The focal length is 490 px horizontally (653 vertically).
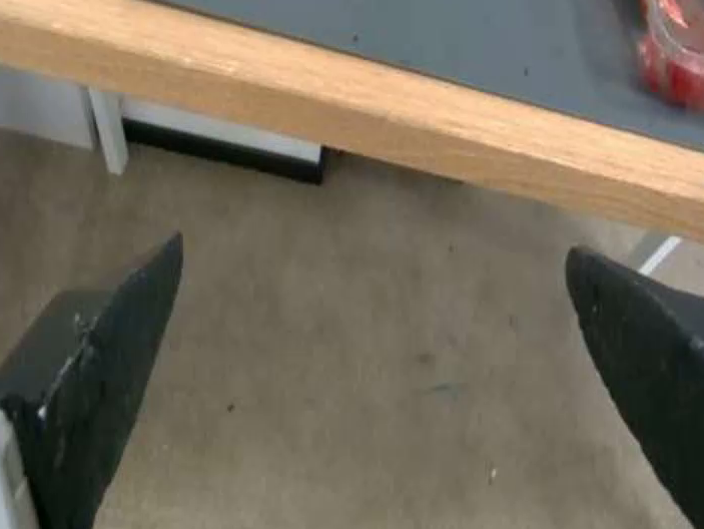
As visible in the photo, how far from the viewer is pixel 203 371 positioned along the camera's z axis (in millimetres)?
935

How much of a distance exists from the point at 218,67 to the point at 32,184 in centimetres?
106.6

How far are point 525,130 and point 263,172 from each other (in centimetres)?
101.3

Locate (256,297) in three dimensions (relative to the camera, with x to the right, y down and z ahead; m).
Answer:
(-0.204, 0.052, 1.037)

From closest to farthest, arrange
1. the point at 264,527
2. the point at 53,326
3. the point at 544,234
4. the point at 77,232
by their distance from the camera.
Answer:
the point at 53,326 < the point at 264,527 < the point at 77,232 < the point at 544,234

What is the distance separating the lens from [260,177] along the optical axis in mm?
1199

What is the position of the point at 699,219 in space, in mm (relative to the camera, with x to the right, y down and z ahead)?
(183, -18, 259)

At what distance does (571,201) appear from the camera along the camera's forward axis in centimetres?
25.8

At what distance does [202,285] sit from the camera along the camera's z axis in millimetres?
1027

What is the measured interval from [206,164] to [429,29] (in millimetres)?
1007

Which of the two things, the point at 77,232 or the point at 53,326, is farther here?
the point at 77,232

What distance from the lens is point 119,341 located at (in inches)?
3.76

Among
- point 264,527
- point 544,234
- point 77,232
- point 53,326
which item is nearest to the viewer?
point 53,326

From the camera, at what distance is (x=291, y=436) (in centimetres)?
90.8

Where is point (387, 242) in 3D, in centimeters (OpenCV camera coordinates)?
(8.3, -3.9, 117.0)

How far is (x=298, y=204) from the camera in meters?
1.179

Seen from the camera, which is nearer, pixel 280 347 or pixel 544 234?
pixel 280 347

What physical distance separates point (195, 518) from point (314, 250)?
0.496 m

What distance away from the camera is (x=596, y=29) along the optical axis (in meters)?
0.300

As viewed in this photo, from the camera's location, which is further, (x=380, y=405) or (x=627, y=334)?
(x=380, y=405)

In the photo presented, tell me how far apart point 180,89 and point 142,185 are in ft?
3.198

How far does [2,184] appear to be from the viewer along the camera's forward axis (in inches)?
41.48

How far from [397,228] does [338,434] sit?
43.0cm
